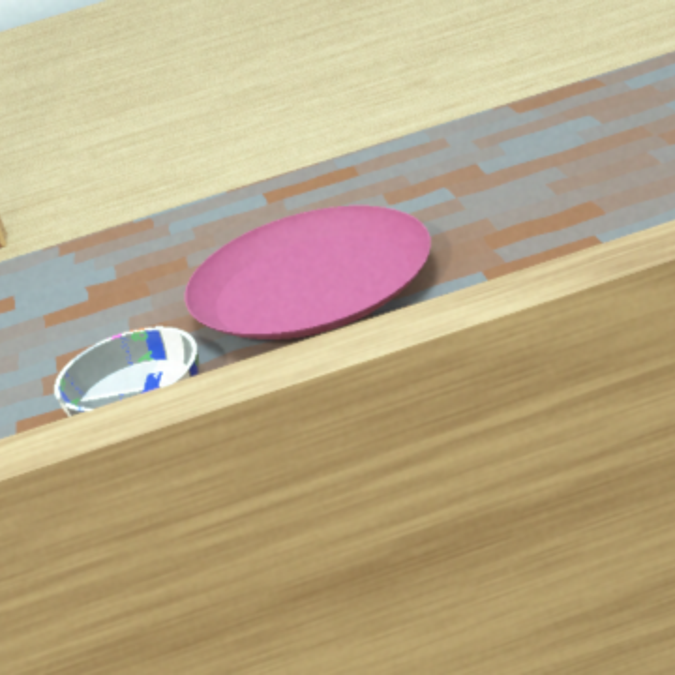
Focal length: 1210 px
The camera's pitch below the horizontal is 30 degrees.
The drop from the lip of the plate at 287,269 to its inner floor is 0.018 metres.
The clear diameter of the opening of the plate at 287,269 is 0.201 metres.
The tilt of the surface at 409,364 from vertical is 0 degrees.
